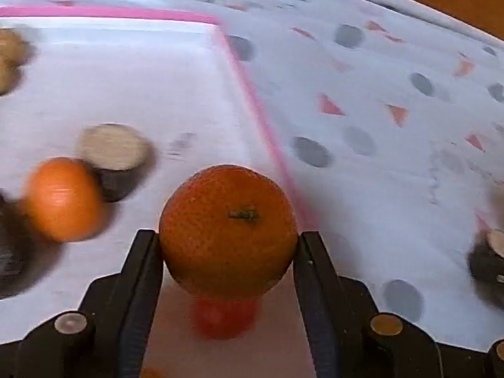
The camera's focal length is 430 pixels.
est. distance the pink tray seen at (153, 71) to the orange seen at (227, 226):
8.8 in
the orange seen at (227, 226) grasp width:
1.4 in
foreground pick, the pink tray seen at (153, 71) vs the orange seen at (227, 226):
the orange
